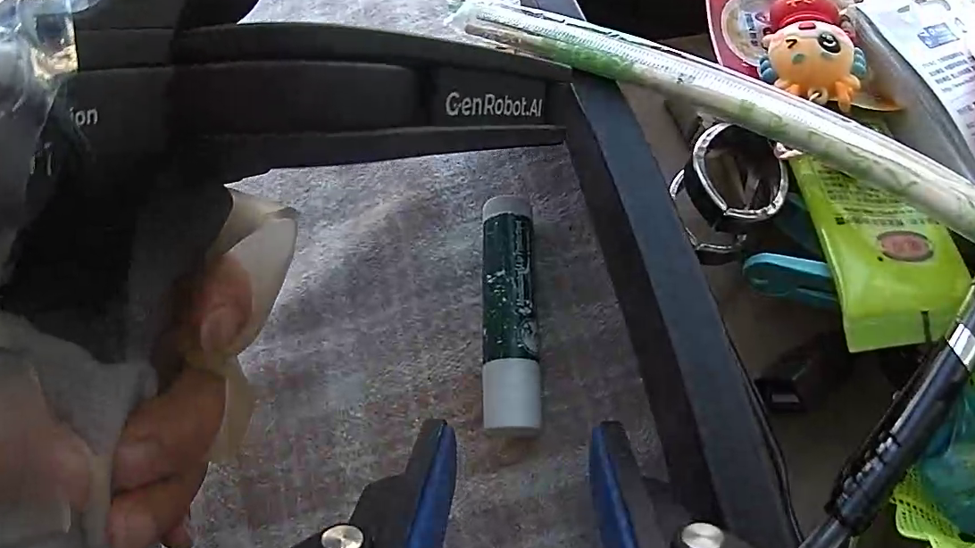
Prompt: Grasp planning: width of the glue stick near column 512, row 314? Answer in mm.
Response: roughly 15 mm

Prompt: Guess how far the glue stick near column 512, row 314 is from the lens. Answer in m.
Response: roughly 0.145 m

